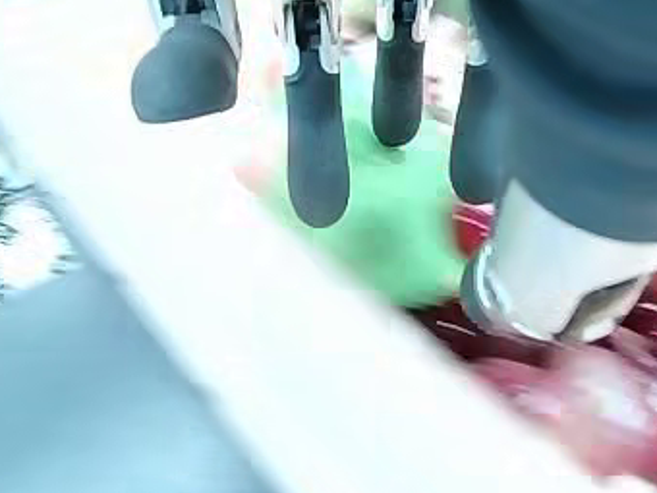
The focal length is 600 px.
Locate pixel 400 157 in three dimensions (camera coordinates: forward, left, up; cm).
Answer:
(19.1, -2.3, 2.9)

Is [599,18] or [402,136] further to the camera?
[402,136]

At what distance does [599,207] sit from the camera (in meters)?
0.072

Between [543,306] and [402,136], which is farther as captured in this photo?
[402,136]

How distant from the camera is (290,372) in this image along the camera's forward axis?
0.400 ft

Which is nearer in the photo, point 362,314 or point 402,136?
point 362,314

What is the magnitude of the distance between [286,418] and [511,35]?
0.306ft

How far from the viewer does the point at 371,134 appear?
0.196 m

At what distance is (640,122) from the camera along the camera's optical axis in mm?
60

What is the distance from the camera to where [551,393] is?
13.5cm

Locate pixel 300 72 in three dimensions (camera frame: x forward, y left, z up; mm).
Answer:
(146, 6, 42)

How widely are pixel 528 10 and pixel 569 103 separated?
0.035ft

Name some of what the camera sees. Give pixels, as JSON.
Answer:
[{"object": "red grapes", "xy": [627, 391]}]

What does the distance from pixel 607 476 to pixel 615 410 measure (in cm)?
1.5

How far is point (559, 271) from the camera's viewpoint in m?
0.084

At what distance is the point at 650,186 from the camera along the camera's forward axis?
0.221 feet

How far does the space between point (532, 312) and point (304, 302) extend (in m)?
0.045

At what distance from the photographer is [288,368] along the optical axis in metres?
0.122
